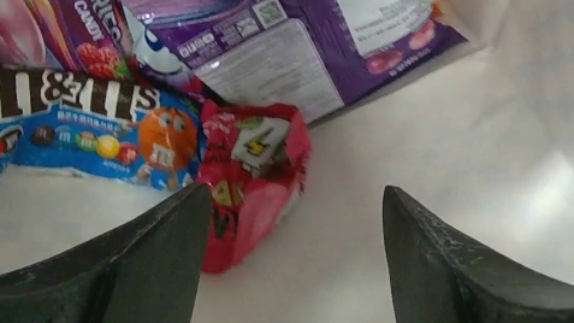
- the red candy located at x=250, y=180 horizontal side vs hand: left
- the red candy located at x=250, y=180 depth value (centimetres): 21
